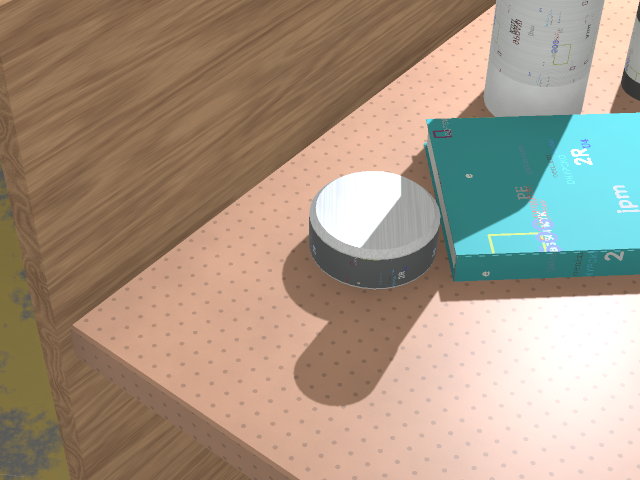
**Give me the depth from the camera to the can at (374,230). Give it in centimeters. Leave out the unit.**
74.3

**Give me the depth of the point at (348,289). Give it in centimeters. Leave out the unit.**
75.4

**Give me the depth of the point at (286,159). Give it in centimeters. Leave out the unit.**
84.5

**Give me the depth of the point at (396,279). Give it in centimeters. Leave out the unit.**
74.5

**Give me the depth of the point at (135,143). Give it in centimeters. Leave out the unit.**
69.8

